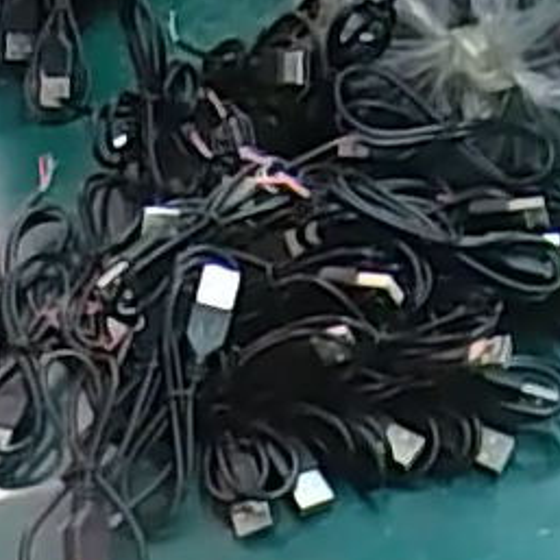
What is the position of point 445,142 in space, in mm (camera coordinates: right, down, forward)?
(61, -51, 472)

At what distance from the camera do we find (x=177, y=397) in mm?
422

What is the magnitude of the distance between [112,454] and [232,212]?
94 mm

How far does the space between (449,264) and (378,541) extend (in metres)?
0.10

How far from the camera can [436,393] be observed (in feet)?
1.37

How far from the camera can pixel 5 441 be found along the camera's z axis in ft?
1.47

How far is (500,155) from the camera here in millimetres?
474

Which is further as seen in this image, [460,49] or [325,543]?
[460,49]

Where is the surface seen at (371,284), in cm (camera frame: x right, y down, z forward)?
(3.0, 0.1, 41.7)

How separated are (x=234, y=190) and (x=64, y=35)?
162mm

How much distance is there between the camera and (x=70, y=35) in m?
0.58

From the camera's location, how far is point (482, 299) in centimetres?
42.9

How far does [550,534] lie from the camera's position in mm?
394

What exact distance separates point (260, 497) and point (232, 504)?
0.01 meters

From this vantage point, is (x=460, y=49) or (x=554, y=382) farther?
(x=460, y=49)

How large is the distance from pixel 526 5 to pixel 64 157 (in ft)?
0.75

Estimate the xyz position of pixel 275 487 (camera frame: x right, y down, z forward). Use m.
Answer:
(-0.001, 0.066, 0.410)

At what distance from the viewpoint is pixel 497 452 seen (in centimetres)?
41.1

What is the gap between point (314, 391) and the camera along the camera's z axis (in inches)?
16.61

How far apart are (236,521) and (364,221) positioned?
10.6 cm
